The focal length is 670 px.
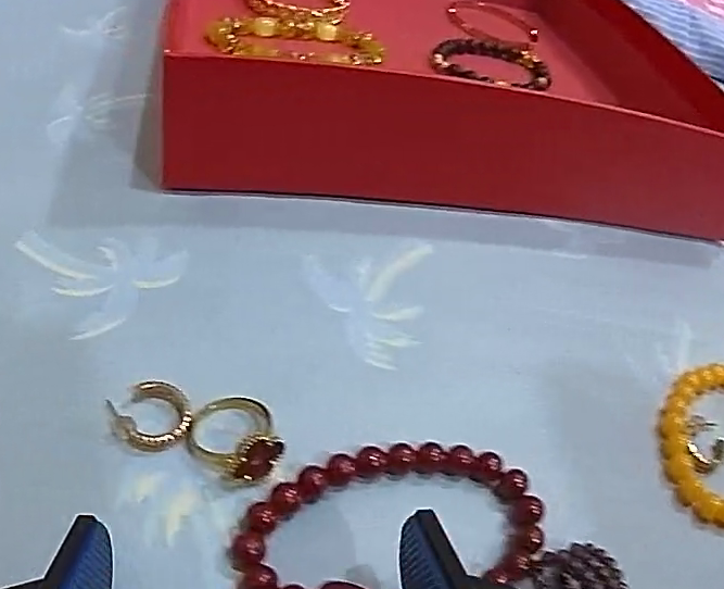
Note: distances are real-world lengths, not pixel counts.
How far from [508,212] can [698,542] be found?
0.13 meters

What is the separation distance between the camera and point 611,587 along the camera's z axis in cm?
13.6

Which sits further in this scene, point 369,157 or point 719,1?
point 719,1

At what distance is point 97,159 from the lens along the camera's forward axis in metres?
0.22

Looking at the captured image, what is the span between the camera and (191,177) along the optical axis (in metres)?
0.21

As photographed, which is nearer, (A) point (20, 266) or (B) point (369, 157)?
(A) point (20, 266)

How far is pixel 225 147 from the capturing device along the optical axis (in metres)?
0.20

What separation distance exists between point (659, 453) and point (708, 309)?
0.268ft

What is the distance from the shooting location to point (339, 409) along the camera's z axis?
6.55 inches

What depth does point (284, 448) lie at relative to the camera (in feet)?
0.49

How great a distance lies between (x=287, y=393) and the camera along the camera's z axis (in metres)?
0.17

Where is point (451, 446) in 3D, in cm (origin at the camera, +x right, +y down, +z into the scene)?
(2.3, 3.8, 16.6)

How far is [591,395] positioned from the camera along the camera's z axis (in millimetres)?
189

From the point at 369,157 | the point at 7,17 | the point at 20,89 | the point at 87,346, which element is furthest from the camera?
the point at 7,17

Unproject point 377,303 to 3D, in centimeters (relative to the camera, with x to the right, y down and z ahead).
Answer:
(0.4, 0.3, 19.5)

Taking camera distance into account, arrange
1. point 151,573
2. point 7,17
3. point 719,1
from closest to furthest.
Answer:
point 151,573, point 7,17, point 719,1

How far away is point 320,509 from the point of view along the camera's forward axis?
14.6cm

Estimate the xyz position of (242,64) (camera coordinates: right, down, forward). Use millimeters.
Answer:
(-32, -66, 180)

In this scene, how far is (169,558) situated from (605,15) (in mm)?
367

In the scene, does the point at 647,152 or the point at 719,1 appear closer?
the point at 647,152

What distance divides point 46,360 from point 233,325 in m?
0.05

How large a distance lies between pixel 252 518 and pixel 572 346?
0.12 meters

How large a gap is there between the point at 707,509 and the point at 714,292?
0.11 meters
